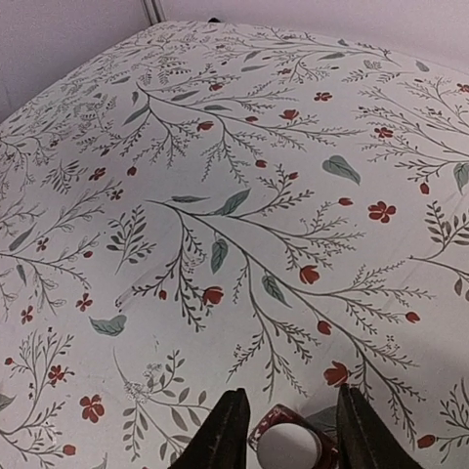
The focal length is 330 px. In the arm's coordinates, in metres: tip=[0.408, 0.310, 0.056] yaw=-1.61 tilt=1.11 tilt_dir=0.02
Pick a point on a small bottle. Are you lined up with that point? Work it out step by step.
Small bottle: at (280, 414)
Spot straight below the gripper: (302, 418)
Offset right in the image ≈ -0.005 m
Offset up in the image ≈ -0.002 m
Image right, in the arm's axes = (cos(yaw), sin(yaw)) = (cos(-1.61), sin(-1.61)) = (-0.039, -0.999)
Image up, in the arm's axes = (-sin(yaw), cos(yaw)) = (0.999, -0.039)
Move = offset right * image right + offset up * image up = -0.005 * (-0.039, -0.999) + (-0.002) * (0.999, -0.039) = (-0.002, 0.005) m
New position = tip + move = (0.408, 0.310) + (-0.002, 0.005) = (0.406, 0.315) m
Distance to move = sqrt((-0.002)^2 + 0.005^2) = 0.005 m
Lined up (within 0.02 m)? 0.005 < 0.02, so yes
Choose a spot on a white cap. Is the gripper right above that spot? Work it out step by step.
White cap: at (287, 447)
Spot straight below the gripper: (302, 418)
Offset right in the image ≈ 0.000 m
Offset up in the image ≈ -0.014 m
Image right, in the arm's axes = (cos(yaw), sin(yaw)) = (cos(-1.61), sin(-1.61)) = (-0.039, -0.999)
Image up, in the arm's axes = (-sin(yaw), cos(yaw)) = (0.999, -0.039)
Move = offset right * image right + offset up * image up = 0.000 * (-0.039, -0.999) + (-0.014) * (0.999, -0.039) = (-0.014, 0.001) m
New position = tip + move = (0.408, 0.310) + (-0.014, 0.001) = (0.394, 0.311) m
Distance to move = sqrt((-0.014)^2 + 0.001^2) = 0.014 m
Lined up (within 0.02 m)? 0.014 < 0.02, so yes
